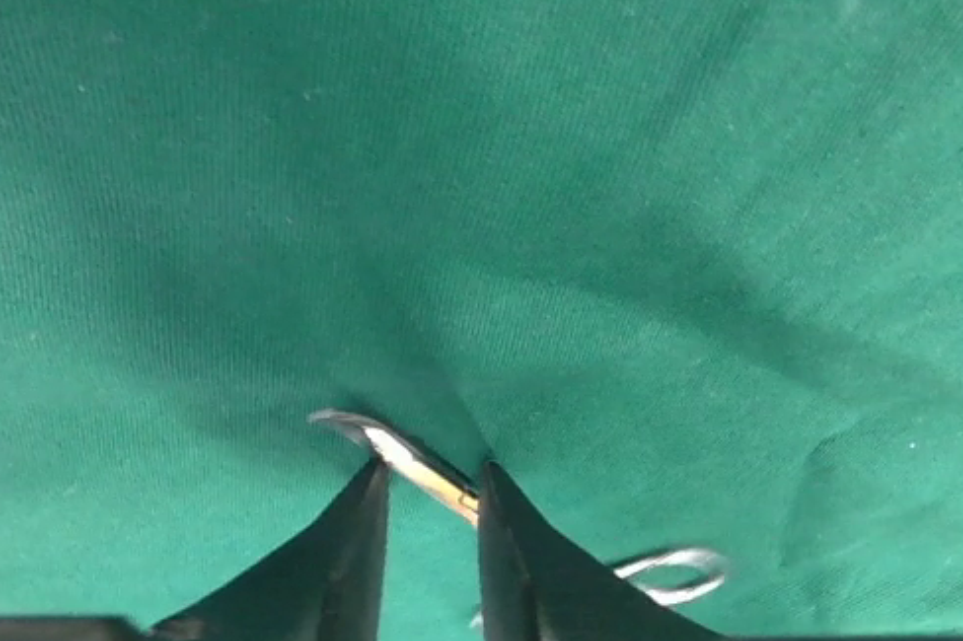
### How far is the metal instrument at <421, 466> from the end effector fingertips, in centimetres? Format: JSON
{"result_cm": 0.8}

